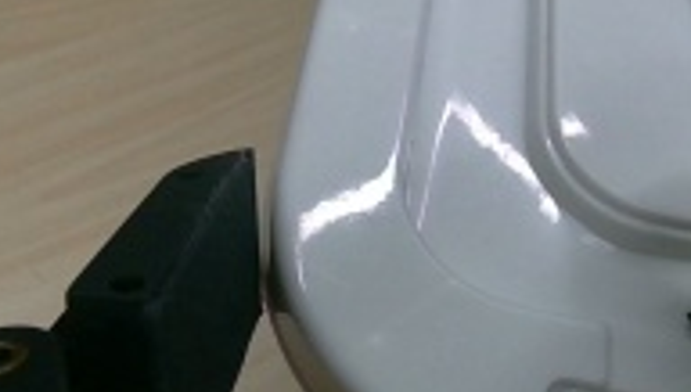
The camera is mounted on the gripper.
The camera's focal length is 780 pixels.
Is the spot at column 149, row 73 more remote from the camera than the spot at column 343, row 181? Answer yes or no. Yes.
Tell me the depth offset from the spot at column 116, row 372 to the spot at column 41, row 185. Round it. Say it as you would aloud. Nineteen centimetres.
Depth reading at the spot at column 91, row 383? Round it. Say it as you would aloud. Seven centimetres.
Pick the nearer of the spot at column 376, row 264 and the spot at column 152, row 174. The spot at column 376, row 264.
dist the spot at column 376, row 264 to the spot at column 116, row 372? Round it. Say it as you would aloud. Three centimetres.
